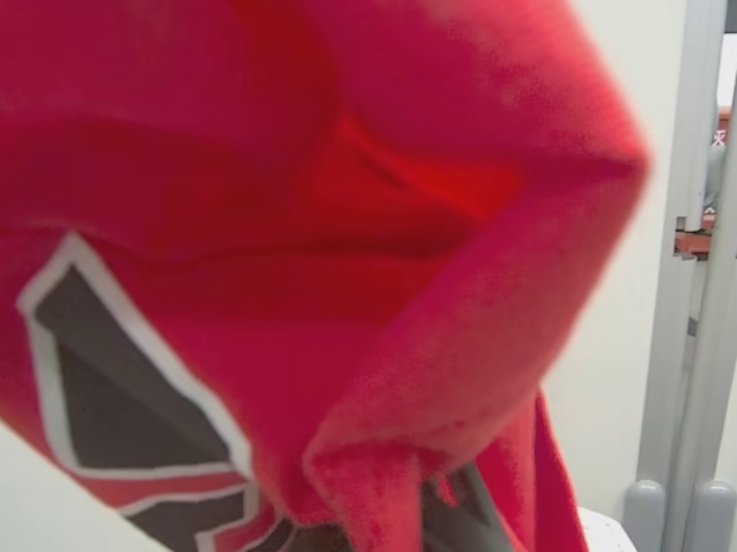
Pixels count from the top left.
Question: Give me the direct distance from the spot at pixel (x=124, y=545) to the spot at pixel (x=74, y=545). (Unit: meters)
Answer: 0.061m

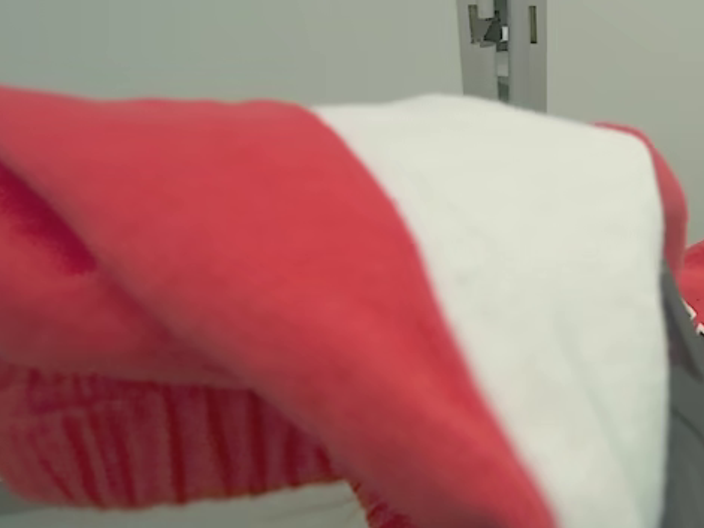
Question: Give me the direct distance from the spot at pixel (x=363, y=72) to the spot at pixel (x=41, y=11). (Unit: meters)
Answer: 0.247m

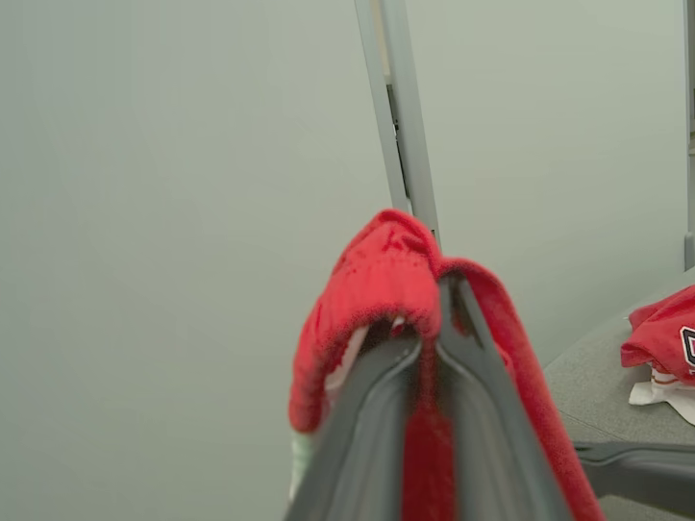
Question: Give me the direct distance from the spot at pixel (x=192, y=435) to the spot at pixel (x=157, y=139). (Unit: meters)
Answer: 0.354m

